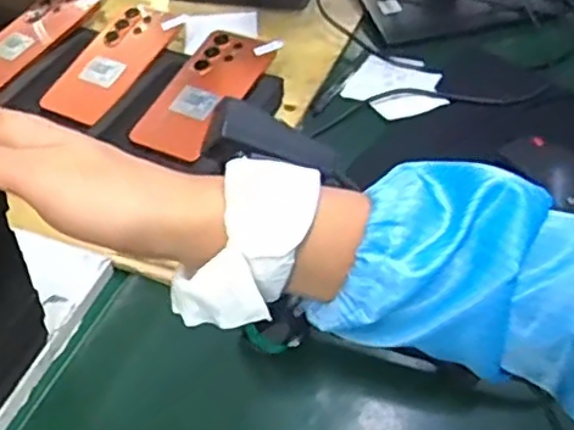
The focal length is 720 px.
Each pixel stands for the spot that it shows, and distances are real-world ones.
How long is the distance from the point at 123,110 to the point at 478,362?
0.456 meters

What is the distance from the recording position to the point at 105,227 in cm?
34.3

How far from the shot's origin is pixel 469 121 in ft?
2.511

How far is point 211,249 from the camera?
0.349 metres

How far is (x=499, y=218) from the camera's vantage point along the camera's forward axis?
1.186 feet

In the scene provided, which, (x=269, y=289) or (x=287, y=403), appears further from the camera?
(x=287, y=403)

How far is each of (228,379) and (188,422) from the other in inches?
1.82

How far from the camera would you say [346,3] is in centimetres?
89.1

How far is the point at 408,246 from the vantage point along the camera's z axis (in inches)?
14.65

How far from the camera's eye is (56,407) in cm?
50.3

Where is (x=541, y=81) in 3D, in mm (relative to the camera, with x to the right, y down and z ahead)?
(252, -131, 793)

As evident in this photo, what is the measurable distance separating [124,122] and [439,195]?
0.403 meters

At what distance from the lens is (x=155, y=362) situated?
1.766ft

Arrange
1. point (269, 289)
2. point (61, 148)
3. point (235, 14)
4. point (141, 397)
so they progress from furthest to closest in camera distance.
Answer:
1. point (235, 14)
2. point (141, 397)
3. point (269, 289)
4. point (61, 148)

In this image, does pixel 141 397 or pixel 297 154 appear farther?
pixel 141 397

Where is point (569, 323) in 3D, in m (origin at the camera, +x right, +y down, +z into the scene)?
(0.132, 0.053, 0.360)

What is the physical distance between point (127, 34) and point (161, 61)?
53mm

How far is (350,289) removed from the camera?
0.375 meters

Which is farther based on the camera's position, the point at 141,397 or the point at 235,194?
the point at 141,397

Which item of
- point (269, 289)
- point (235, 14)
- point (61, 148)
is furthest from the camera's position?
point (235, 14)

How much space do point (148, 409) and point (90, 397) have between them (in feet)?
0.143

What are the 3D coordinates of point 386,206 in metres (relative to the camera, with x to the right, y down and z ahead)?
(0.048, -0.003, 0.373)

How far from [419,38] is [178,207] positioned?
22.92 inches
